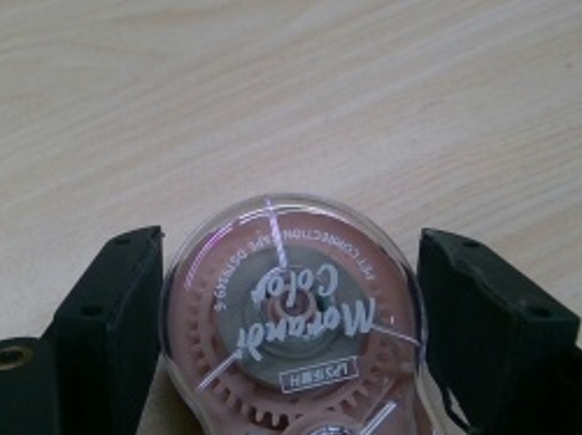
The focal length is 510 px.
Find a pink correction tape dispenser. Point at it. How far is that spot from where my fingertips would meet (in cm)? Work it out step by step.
Where the fingertips would meet: at (292, 275), depth ~ 11.4 cm
Pink correction tape dispenser: at (294, 340), depth ~ 8.2 cm
Forward = object depth - fingertip depth = 8.2 - 11.4 = -3.2 cm
Right of the fingertips ~ -0.2 cm
Down from the fingertips ~ 0.9 cm
Distance = sqrt(forward**2 + right**2 + down**2) = sqrt((-3.2)**2 + (-0.2)**2 + 0.9**2) = 3.3 cm
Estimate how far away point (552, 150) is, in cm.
14.1
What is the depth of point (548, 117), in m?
0.147
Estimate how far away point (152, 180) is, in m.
0.139
